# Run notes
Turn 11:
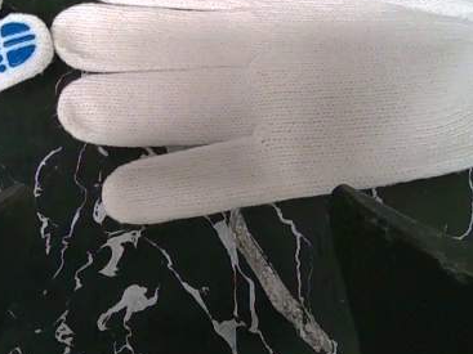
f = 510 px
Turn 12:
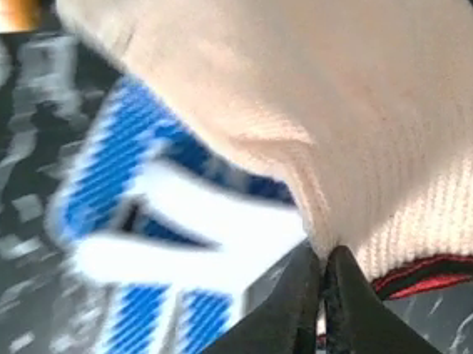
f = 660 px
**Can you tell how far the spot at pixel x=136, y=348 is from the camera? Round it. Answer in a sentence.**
I'd say 13 inches.

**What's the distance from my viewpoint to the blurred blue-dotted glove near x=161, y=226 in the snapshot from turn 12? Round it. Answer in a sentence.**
The camera is 11 inches from the blurred blue-dotted glove near x=161, y=226 in the snapshot from turn 12.

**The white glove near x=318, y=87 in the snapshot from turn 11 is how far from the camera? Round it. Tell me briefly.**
About 8 inches.

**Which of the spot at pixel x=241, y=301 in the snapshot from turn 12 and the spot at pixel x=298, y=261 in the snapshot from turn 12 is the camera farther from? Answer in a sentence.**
The spot at pixel x=241, y=301 in the snapshot from turn 12 lies farther out.

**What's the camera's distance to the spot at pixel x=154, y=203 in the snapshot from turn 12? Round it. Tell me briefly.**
Close to 11 inches.

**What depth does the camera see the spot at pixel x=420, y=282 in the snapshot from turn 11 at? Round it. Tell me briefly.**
About 4 inches from the camera.

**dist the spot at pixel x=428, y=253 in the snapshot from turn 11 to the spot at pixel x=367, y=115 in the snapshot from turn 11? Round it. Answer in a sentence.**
It's about 4 inches.

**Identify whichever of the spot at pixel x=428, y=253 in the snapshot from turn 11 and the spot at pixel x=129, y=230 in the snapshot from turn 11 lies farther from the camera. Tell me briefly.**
The spot at pixel x=129, y=230 in the snapshot from turn 11.

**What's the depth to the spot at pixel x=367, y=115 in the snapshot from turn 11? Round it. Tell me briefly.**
About 8 inches.

